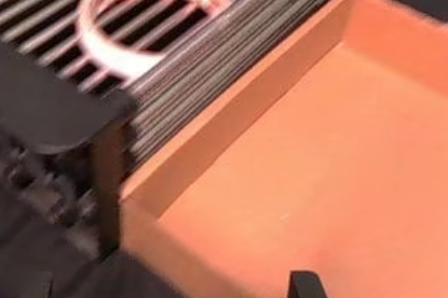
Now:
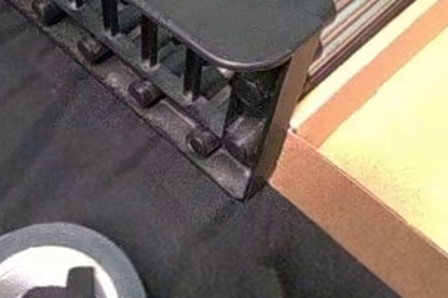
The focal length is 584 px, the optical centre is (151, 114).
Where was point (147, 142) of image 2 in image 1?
[21, 218]
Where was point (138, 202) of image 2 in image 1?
[10, 270]
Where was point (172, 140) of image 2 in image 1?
[41, 215]
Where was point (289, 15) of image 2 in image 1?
[96, 110]
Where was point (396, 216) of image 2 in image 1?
[202, 260]
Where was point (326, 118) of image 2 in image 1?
[161, 186]
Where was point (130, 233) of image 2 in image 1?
[3, 297]
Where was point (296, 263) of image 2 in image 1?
out of view
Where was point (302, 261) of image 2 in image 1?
out of view
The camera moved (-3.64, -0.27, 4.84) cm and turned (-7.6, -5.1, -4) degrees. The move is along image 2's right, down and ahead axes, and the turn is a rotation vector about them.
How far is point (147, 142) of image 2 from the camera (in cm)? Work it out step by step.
Match in image 1: (21, 218)
Lens distortion: small
Without the rotation = (21, 218) rotated by (7.6, 5.1, 4) degrees = (72, 131)
Shift in x = 72 - 147 = -75 px
Pixels from centre = 72 - 151 = -79 px
Depth = (focal length * move right - pixels from centre * move ahead) / shift = (584 * (-3.64) - (-79) * 4.84) / (-75) = (-2125.76 - (-382.36)) / (-75) = -1743.4 / (-75) = 23.2 cm
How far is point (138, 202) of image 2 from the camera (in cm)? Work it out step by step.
Match in image 1: (10, 270)
Lens distortion: small
Without the rotation = (10, 270) rotated by (7.6, 5.1, 4) degrees = (59, 180)
Shift in x = 59 - 138 = -79 px
Pixels from centre = 59 - 151 = -92 px
Depth = (focal length * move right - pixels from centre * move ahead) / shift = (584 * (-3.64) - (-92) * 4.84) / (-79) = (-2125.76 - (-445.28)) / (-79) = -1680.48 / (-79) = 21.3 cm
